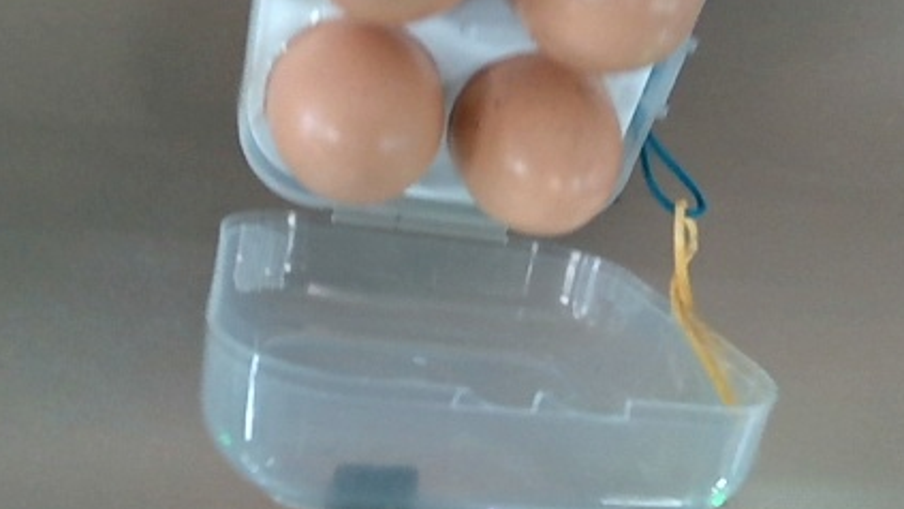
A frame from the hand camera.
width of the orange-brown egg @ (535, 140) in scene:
4 cm
